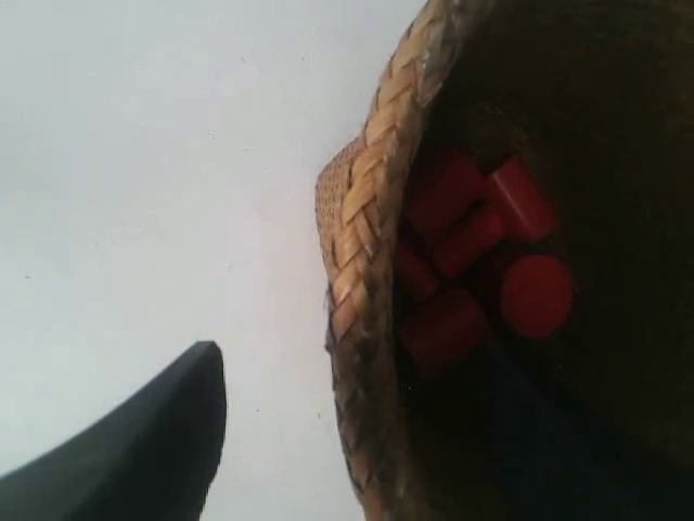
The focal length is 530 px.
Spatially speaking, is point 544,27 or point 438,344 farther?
point 438,344

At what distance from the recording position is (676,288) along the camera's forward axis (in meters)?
0.300

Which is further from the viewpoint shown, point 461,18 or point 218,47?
point 218,47

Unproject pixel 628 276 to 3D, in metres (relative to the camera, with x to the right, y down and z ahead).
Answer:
(0.173, 0.024, 0.329)

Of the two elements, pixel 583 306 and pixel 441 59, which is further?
pixel 583 306

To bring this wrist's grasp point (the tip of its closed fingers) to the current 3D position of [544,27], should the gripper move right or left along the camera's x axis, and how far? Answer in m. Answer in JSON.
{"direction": "right", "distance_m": 0.092}

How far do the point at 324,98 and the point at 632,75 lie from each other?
0.183m

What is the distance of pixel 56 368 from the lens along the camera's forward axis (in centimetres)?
31.3

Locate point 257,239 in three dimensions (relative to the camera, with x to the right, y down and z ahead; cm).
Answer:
(-5.7, 0.2, 34.6)

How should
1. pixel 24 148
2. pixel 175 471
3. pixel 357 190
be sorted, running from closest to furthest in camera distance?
pixel 175 471 → pixel 357 190 → pixel 24 148

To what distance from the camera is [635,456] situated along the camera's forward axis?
7.4 centimetres

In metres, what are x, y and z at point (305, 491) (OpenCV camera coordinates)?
(-0.026, 0.164, 0.347)

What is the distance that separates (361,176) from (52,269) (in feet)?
0.866

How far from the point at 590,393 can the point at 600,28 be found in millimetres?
208

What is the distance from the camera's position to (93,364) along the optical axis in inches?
12.52

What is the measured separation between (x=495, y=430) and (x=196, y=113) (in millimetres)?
287

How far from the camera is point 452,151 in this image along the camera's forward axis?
332 mm

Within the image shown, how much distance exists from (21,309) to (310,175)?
18.9 cm

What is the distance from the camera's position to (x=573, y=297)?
1.190 ft

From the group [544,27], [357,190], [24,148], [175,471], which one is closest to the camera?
[175,471]

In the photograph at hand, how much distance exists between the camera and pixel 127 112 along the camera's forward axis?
1.078 feet

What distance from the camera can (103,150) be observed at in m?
0.324

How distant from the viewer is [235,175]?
34.4 centimetres

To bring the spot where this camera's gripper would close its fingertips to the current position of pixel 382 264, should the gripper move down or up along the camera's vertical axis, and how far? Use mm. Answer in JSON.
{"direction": "up", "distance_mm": 26}

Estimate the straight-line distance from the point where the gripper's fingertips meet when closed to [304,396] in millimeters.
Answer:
243

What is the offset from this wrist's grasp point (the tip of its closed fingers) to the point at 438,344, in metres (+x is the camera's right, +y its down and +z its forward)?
(0.055, 0.033, 0.203)

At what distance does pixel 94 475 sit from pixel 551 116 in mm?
331
